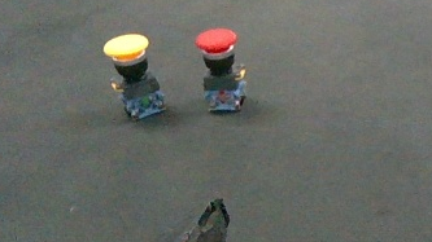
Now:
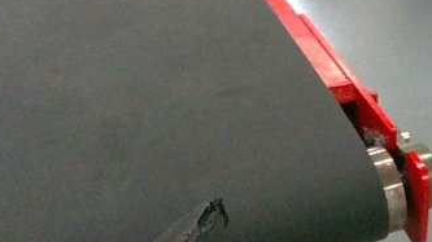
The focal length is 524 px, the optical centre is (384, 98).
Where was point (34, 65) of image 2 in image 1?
[358, 90]
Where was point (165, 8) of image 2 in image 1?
out of view
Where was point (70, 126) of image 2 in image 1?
[409, 192]
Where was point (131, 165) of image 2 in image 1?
out of view
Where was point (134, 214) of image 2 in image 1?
out of view
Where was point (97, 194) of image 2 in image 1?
out of view
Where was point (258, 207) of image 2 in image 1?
out of view
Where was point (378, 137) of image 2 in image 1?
out of view
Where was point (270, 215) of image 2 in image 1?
out of view
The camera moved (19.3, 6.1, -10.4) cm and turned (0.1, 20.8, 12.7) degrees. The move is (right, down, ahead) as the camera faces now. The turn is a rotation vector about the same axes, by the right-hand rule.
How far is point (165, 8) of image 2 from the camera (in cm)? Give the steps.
Match in image 1: out of view, so can't triangulate
Estimated depth ≈ 79.3 cm
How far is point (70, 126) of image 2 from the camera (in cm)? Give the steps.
Match in image 1: (409, 192)
Lens distortion: small
Without the rotation = (409, 192) rotated by (-0.1, -20.8, -12.7) degrees = (236, 211)
Parallax in x = 236 - 70 = 166 px
Pixels from centre = 236 - 384 = -148 px
Depth = (focal length × move right - pixels from centre × move ahead) / parallax = (524 × 19.3 - (-148) × (-10.4)) / 166 = (10113.2 - 1539.2) / 166 = 8574 / 166 = 51.7 cm
